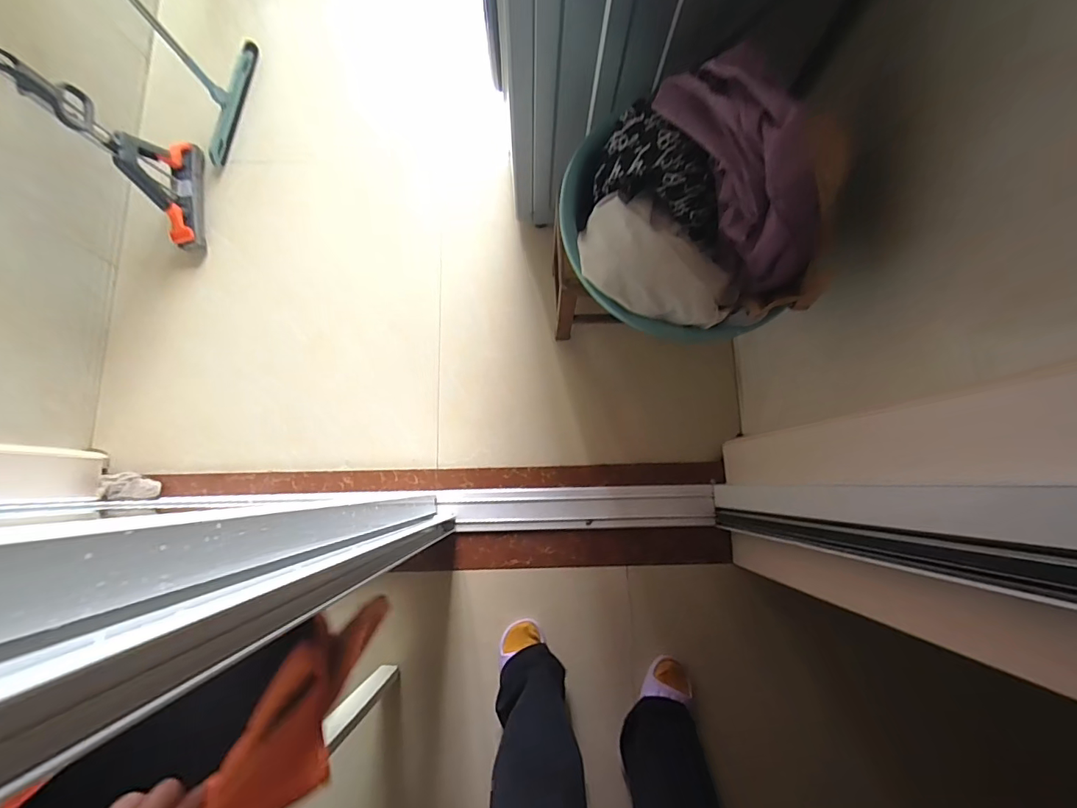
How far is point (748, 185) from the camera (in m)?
0.56
